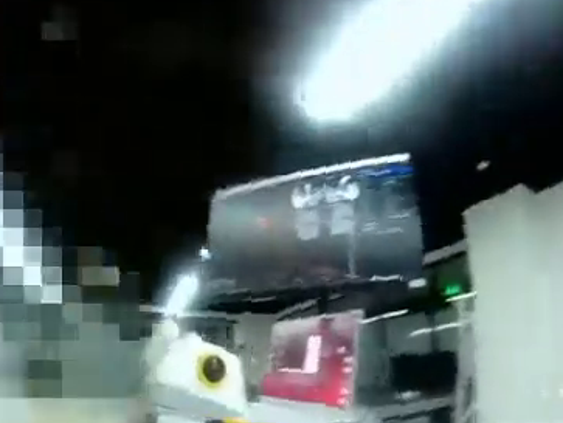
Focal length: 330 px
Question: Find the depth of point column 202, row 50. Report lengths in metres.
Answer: I'd say 2.034 m.

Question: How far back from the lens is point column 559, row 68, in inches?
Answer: Looks like 56.8 in.

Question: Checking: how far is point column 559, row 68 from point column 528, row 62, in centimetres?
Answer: It's about 23.9 cm.

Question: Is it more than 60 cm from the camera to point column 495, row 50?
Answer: Yes

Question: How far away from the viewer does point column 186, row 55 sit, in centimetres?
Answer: I'd say 206.6 cm.

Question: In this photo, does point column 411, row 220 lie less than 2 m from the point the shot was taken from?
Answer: Yes

